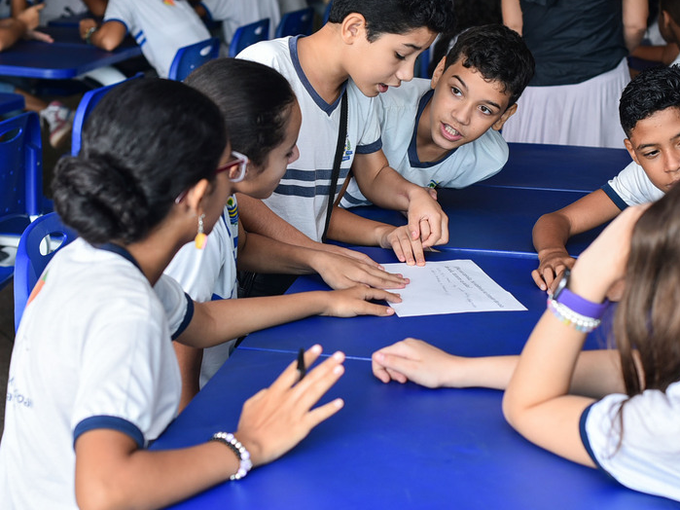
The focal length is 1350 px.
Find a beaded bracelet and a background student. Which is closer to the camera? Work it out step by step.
Beaded bracelet: pixel (575, 316), depth ≈ 163.1 cm
Background student: pixel (352, 77), depth ≈ 231.6 cm
Compare the depths: 163.1 < 231.6
Closer to the camera: beaded bracelet
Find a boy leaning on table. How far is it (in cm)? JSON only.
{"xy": [653, 165], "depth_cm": 240.0}
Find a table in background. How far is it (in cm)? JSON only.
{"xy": [558, 166], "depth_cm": 286.9}
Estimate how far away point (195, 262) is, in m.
1.98
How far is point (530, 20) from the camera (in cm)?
329.1
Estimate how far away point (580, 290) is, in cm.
163.1
